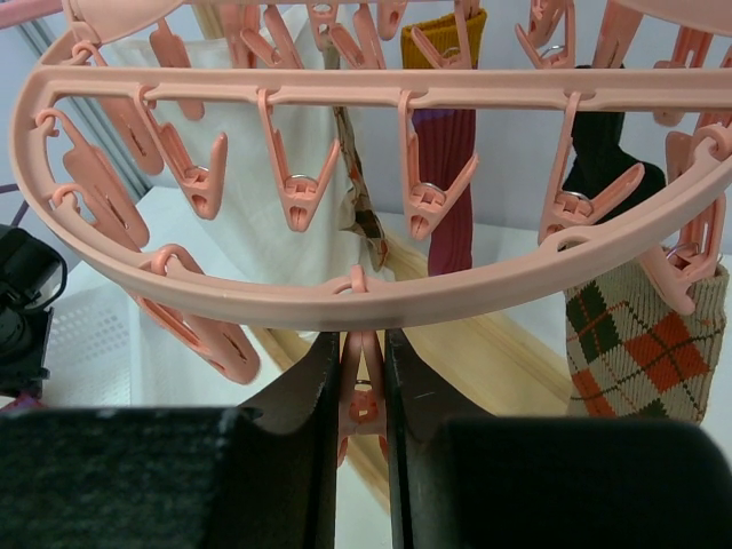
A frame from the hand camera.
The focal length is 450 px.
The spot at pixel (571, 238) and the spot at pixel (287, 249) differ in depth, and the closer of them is the spot at pixel (571, 238).
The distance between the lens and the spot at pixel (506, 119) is 58 cm.
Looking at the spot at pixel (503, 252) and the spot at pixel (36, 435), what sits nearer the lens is the spot at pixel (36, 435).
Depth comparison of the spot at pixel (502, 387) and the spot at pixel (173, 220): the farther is the spot at pixel (173, 220).
